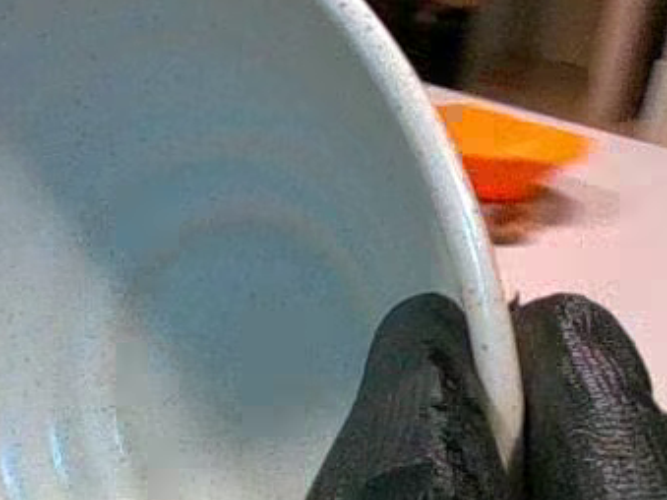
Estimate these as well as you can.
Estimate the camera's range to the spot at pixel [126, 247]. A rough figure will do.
6 inches from the camera.
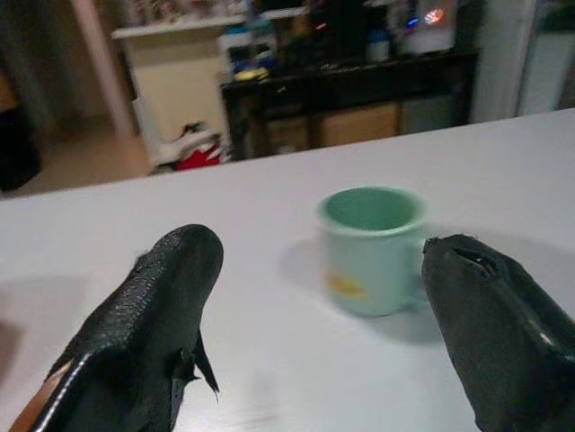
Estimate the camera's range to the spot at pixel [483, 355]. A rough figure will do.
3 inches from the camera.
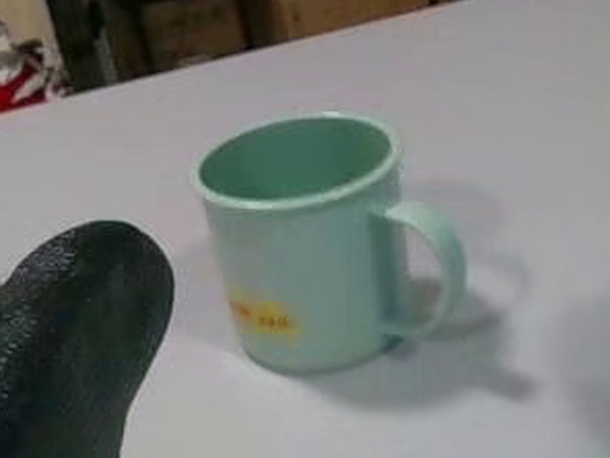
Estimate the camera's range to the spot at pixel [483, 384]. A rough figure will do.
13 inches from the camera.
